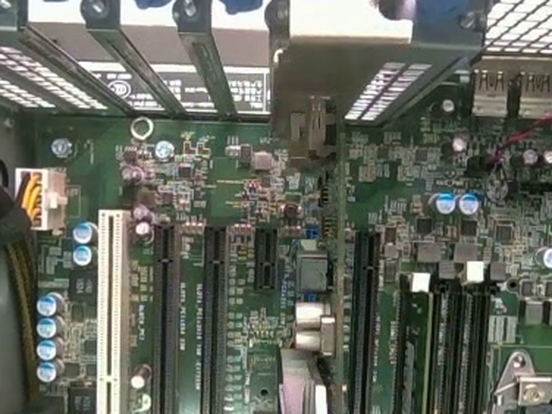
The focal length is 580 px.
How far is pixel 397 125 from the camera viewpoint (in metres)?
0.241

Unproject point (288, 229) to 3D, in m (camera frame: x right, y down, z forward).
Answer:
(0.005, 0.010, 0.239)

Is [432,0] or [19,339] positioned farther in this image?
[19,339]

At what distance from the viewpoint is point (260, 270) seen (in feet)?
0.759

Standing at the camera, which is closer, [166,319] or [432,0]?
[432,0]

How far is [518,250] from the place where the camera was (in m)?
0.239

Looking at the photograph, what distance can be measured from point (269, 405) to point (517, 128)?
0.153 meters

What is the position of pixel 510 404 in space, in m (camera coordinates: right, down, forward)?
(0.099, 0.083, 0.236)

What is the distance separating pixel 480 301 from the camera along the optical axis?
0.235 m

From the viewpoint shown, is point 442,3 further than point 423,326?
No

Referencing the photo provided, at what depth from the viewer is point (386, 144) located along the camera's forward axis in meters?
0.240

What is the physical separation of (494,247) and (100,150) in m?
0.167

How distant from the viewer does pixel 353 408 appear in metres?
0.235

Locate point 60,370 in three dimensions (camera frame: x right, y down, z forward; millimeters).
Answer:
(-89, 68, 233)

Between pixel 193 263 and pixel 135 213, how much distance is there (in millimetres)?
31

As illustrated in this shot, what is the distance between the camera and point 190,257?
238mm

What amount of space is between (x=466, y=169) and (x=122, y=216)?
0.455ft

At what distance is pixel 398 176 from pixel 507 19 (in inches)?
3.23

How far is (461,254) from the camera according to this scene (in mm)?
237

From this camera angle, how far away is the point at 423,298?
0.227 metres

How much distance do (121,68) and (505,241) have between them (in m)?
0.165
